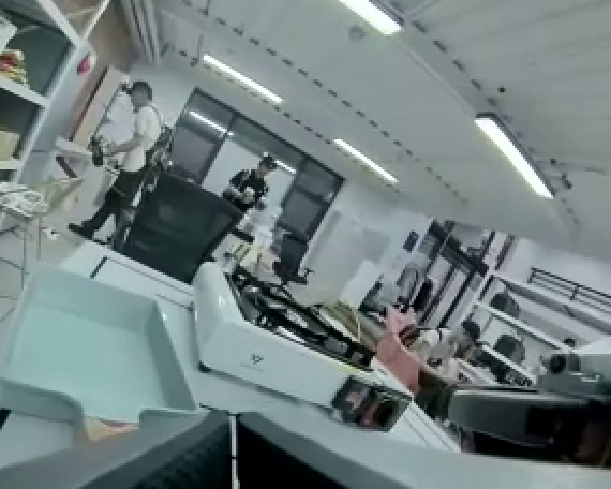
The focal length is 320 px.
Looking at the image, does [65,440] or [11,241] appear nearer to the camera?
[65,440]

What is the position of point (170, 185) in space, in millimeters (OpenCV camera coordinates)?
(-639, -292, 1450)

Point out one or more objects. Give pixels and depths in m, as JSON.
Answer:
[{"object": "pan", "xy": [91, 357], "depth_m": 0.254}]

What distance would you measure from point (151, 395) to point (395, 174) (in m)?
5.43

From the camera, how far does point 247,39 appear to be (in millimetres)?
3744

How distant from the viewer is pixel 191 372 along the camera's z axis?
1.129 feet

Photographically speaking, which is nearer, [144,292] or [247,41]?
[144,292]

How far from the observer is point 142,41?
12.902 ft

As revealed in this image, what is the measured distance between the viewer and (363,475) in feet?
0.24

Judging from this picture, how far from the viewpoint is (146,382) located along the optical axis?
272 mm

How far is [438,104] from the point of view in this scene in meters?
3.28

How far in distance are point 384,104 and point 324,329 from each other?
3.92 metres

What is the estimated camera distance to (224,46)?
3821 mm

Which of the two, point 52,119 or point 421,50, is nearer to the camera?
point 52,119

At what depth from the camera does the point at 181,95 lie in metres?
4.76

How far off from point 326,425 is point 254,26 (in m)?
4.12

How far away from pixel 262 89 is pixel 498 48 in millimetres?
3098

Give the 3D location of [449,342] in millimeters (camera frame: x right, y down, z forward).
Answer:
(1379, 899, 2976)
